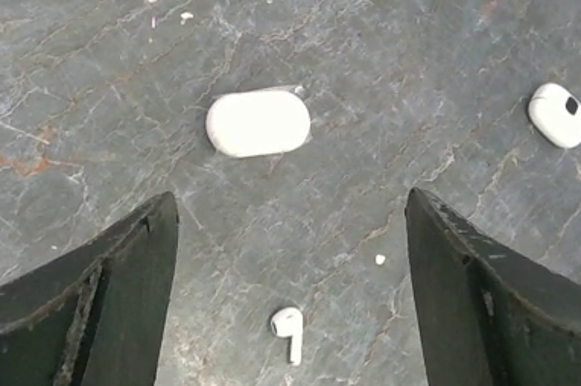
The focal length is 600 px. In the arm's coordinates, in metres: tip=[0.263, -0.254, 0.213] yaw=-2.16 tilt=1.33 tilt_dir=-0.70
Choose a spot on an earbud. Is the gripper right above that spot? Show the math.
Earbud: at (288, 319)
Where the gripper would land: (142, 310)
Error right in the image ≈ 0.080 m
Error up in the image ≈ -0.002 m
Image right, in the arm's axes = (cos(yaw), sin(yaw)) = (cos(-2.16), sin(-2.16)) = (-0.556, -0.831)
Image up, in the arm's axes = (-sin(yaw), cos(yaw)) = (0.831, -0.556)
Move = error right * image right + error up * image up = 0.080 * (-0.556, -0.831) + (-0.002) * (0.831, -0.556) = (-0.046, -0.065) m
Goal = tip + move = (0.263, -0.254) + (-0.046, -0.065) = (0.217, -0.319) m
Length of the move = sqrt((-0.046)^2 + (-0.065)^2) = 0.080 m
Lined up (within 0.02 m)? 0.080 >= 0.02, so no
